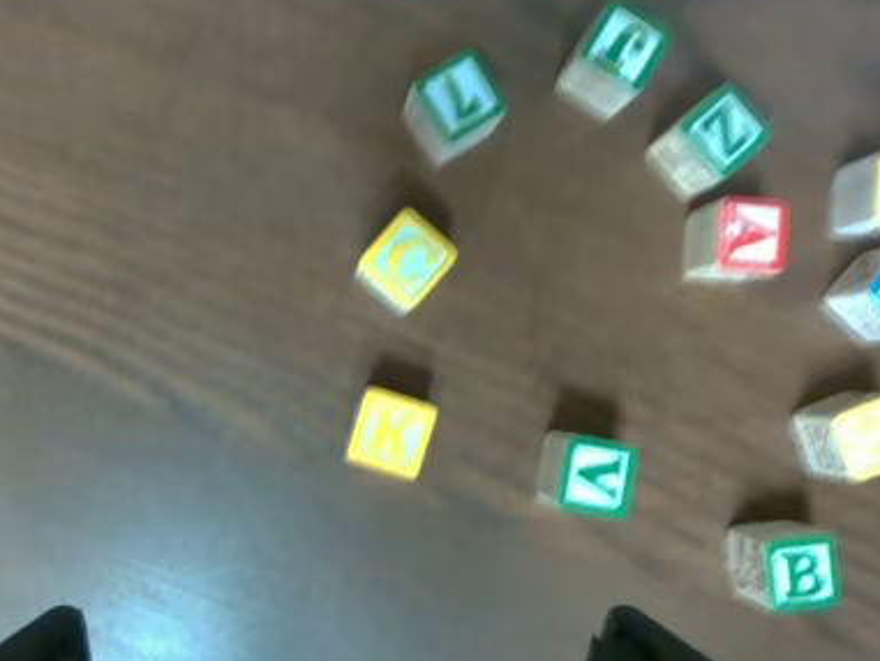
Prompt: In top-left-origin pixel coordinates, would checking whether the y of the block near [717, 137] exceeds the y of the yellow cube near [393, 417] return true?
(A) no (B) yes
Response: A

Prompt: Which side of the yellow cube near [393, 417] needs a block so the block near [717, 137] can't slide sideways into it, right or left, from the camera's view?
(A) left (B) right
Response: B

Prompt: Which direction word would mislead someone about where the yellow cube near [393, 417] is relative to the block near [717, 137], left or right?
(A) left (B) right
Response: B

